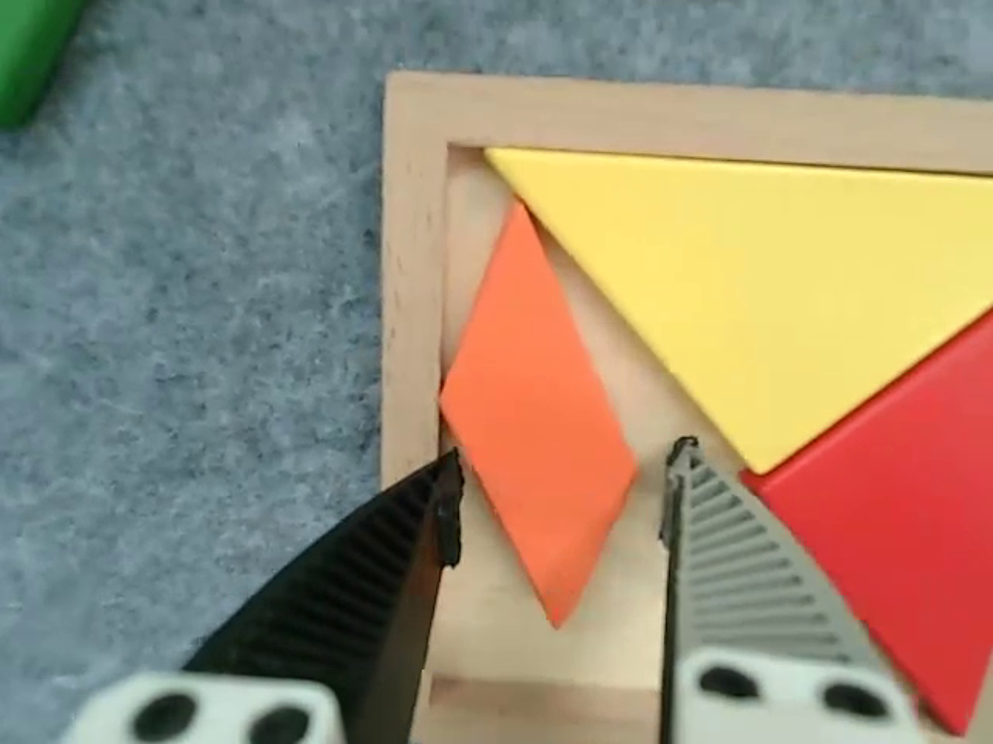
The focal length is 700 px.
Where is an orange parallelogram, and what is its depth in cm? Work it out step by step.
Location: (534, 405)
Opposite edges: (459, 446), (600, 386)
Size in the image = sqrt((600 - 459)^2 + (446 - 386)^2) = 153 px
Actual size ≈ 2.6 cm
Distance from the camera = focal length * actual size / size in the image = 700 * 2.6 / 153 = 11.9 cm
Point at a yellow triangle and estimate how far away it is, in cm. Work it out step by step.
Location: (775, 295)
Opposite edges: (726, 439), (743, 163)
Size in the image = sqrt((743 - 726)^2 + (439 - 163)^2) = 277 px
Actual size ≈ 4.3 cm
Distance from the camera = focal length * actual size / size in the image = 700 * 4.3 / 277 = 10.9 cm
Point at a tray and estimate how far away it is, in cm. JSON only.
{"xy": [410, 279], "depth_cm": 11.1}
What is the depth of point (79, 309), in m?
0.119
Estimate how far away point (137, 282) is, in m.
0.118
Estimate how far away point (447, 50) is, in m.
0.107
